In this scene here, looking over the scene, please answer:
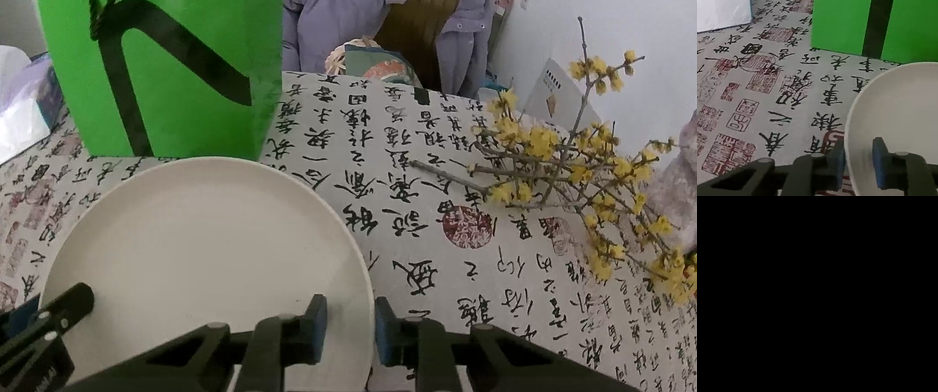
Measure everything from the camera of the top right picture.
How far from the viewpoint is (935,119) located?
205 millimetres

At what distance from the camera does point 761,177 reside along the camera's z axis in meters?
0.082

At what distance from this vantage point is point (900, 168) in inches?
3.82

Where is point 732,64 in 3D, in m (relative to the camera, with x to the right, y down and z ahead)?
(-0.097, -0.036, 0.259)

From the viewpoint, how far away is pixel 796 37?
304mm

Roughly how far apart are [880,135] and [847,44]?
0.127m

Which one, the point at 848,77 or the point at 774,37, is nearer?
the point at 848,77

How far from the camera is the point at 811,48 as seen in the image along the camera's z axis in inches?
11.28

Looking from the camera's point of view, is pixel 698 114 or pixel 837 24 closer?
pixel 698 114

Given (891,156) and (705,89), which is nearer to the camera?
(891,156)

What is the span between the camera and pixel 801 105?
22.1 centimetres

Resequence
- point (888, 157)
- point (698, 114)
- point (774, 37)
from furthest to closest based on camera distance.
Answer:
point (774, 37), point (698, 114), point (888, 157)

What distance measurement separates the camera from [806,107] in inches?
8.58

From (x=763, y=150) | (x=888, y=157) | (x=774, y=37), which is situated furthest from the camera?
(x=774, y=37)

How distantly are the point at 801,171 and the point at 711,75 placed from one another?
19.9cm

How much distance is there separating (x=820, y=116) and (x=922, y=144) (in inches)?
3.65

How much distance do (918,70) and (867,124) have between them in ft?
0.261

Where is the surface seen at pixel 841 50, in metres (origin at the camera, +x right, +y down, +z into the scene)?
(0.028, -0.056, 0.279)

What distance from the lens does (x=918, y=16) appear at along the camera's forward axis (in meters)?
0.229

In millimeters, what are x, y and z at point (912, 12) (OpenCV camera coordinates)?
(98, -90, 228)

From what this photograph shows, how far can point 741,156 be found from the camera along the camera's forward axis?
18.0 centimetres

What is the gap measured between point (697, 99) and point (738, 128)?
60mm

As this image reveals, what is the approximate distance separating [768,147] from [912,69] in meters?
0.146
